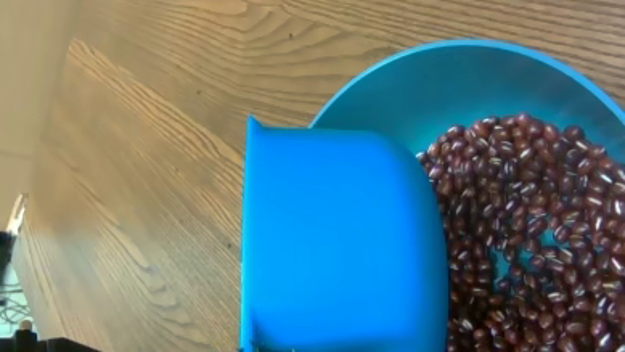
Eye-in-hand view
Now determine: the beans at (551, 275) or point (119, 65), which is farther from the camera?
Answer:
My answer is point (119, 65).
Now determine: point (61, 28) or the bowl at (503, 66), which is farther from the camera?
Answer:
My answer is point (61, 28).
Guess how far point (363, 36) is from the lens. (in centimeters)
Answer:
37.4 cm from the camera.
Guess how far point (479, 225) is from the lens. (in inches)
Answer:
It's roughly 9.3 in from the lens.
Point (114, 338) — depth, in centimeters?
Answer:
Approximately 57.5 cm.
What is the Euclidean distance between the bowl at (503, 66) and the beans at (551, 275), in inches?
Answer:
Best guess: 3.3 in.
